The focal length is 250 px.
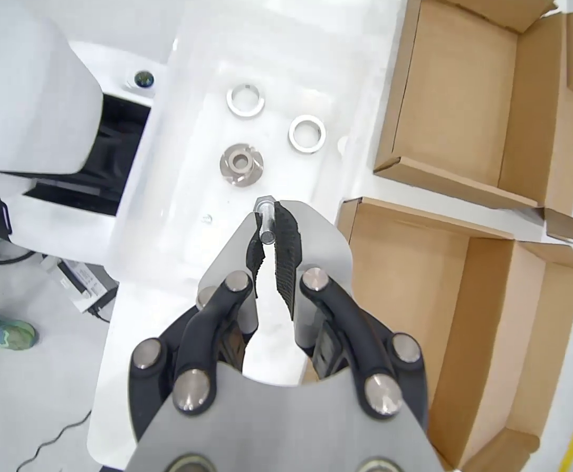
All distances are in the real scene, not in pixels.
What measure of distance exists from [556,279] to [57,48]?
79.9cm

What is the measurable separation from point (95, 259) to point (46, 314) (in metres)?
0.594

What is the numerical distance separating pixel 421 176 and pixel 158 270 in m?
0.353

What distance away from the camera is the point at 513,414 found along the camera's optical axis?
417 mm

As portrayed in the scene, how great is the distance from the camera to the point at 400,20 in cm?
33.5

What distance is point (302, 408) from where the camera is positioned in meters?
0.057

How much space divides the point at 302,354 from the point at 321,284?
30.5 cm

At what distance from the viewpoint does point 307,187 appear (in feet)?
1.116

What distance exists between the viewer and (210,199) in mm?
330

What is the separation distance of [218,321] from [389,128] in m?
0.316

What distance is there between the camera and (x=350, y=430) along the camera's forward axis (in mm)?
54

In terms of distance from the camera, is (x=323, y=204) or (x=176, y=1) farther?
(x=176, y=1)

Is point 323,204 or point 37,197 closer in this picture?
point 323,204

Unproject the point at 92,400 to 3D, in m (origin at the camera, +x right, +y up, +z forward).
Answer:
(-0.772, -0.652, 0.997)

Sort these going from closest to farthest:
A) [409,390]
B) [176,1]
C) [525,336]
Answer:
1. [409,390]
2. [525,336]
3. [176,1]

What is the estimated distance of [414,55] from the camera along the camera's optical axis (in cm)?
33.9

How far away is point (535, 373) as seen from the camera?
410mm

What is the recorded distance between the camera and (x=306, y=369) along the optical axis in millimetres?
346

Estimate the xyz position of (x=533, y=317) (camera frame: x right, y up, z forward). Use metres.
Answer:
(0.428, -0.145, 0.413)

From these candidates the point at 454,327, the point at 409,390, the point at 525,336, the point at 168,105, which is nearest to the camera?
the point at 409,390

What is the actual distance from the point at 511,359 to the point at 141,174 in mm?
591

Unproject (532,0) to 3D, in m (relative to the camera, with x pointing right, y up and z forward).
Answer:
(0.365, 0.346, 0.302)

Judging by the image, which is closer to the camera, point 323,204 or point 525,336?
point 323,204
